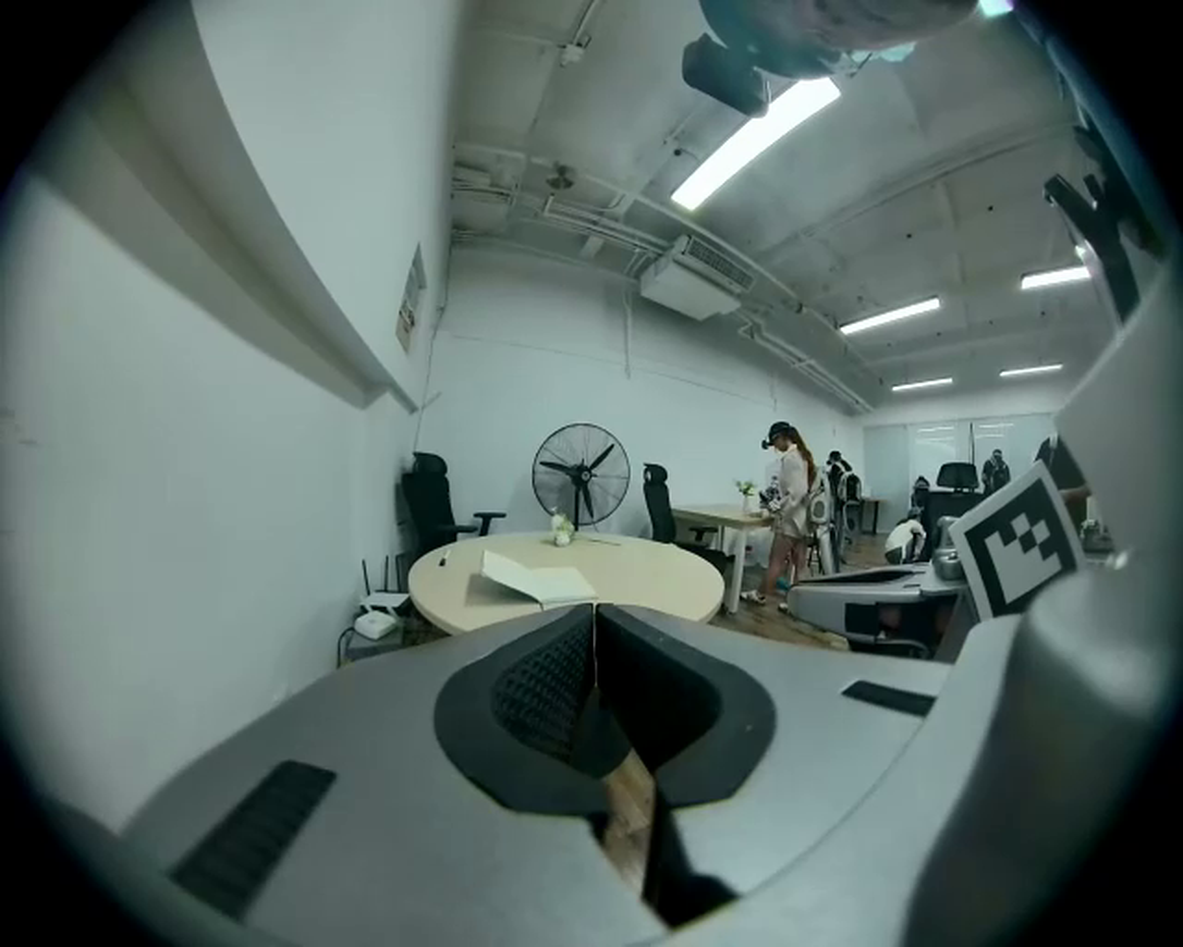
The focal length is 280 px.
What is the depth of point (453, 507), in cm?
204.7
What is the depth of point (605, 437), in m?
2.235
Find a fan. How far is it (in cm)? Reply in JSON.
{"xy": [581, 476], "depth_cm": 213.1}
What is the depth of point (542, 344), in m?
2.384
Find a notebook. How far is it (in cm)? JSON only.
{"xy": [538, 578], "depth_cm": 74.8}
